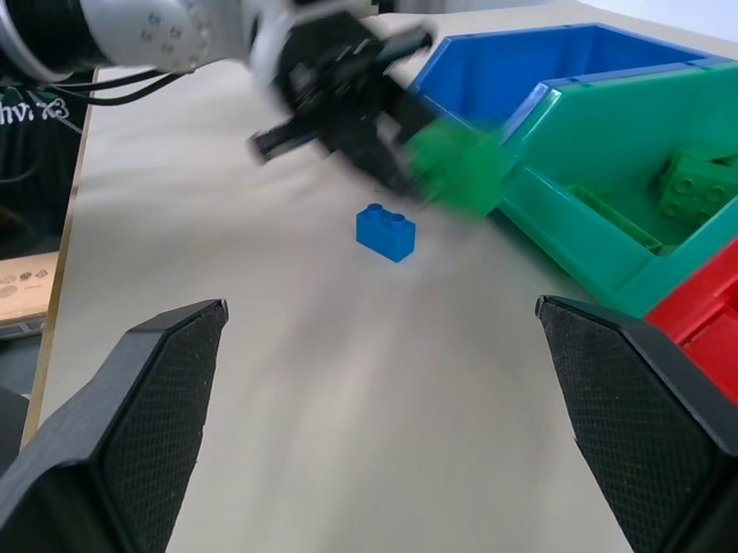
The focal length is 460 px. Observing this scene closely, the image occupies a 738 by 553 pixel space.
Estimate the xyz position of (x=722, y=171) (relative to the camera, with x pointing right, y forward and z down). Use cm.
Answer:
(20.4, 25.4, -5.9)

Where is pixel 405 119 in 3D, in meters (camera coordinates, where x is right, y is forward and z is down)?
(0.023, 0.241, -0.083)

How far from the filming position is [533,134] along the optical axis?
0.765 ft

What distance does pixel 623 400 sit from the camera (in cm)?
7.2

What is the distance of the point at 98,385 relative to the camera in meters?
0.065

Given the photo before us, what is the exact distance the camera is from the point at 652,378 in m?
0.066

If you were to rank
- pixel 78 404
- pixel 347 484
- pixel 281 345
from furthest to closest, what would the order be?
1. pixel 281 345
2. pixel 347 484
3. pixel 78 404

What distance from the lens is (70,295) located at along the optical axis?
9.08 inches

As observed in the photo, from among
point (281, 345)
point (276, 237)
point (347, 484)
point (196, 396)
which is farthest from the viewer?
point (276, 237)

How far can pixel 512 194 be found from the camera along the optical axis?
0.236 m

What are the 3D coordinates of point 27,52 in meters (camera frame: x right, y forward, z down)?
(-0.184, 0.248, -0.123)

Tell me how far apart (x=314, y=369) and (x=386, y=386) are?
0.105 ft

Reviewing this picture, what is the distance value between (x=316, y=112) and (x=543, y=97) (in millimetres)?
117

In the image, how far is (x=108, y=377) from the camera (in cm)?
6.6

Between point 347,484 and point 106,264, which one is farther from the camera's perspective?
point 106,264

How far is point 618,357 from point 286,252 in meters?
0.199

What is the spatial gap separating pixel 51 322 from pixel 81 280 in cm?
3.0

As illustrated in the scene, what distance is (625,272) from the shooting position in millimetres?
184

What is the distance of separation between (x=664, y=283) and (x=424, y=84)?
0.215m

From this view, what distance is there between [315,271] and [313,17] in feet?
0.400

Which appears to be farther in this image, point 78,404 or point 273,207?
point 273,207

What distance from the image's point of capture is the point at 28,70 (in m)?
0.258

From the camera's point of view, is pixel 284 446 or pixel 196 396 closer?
pixel 196 396
